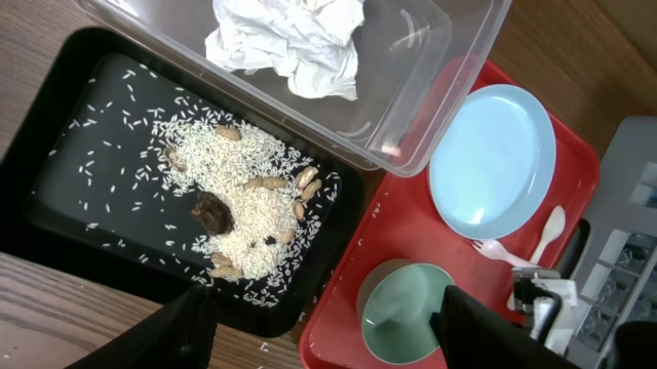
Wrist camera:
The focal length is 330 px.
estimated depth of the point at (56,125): 27.3 cm
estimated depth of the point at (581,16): 42.5 cm
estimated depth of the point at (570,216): 46.3 cm
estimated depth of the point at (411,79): 35.7 cm
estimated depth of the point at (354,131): 35.0 cm
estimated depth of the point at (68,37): 25.9 cm
